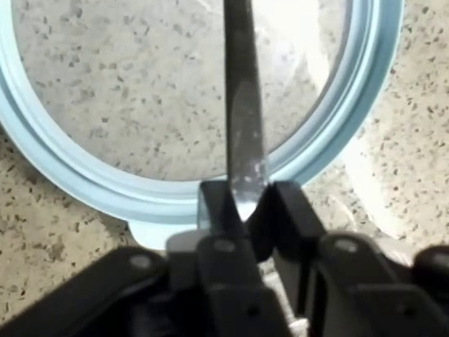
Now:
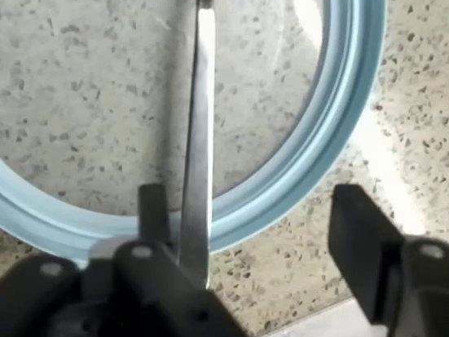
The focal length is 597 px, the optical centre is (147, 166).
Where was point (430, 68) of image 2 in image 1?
[439, 41]
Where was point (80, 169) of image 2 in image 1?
[123, 98]
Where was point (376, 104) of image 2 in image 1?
[391, 69]
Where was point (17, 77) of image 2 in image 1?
[76, 6]
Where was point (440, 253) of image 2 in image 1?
on the gripper
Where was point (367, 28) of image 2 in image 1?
out of view
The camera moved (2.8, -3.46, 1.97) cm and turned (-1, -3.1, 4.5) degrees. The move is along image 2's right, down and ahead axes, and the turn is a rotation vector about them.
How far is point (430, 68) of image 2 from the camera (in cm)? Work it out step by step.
In image 1: (439, 41)
Lens distortion: small
Corrected for the turn = (439, 41) rotated by (1, 3.1, -4.5) degrees = (470, 2)
Disparity in y = 2 - 68 = -66 px
Pixels from centre = 2 - 166 = -164 px
Depth = (focal length · move down - pixels from centre · move ahead) / disparity = (597 · (-3.46) - (-164) · 1.97) / (-66) = (-2065.62 - (-323.08)) / (-66) = -1742.54 / (-66) = 26.4 cm
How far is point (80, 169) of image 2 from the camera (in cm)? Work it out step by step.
In image 1: (123, 98)
Lens distortion: small
Corrected for the turn = (123, 98) rotated by (1, 3.1, -4.5) degrees = (150, 88)
Disparity in y = 88 - 169 = -81 px
Pixels from centre = 88 - 166 = -78 px
Depth = (focal length · move down - pixels from centre · move ahead) / disparity = (597 · (-3.46) - (-78) · 1.97) / (-81) = (-2065.62 - (-153.66)) / (-81) = -1911.96 / (-81) = 23.6 cm
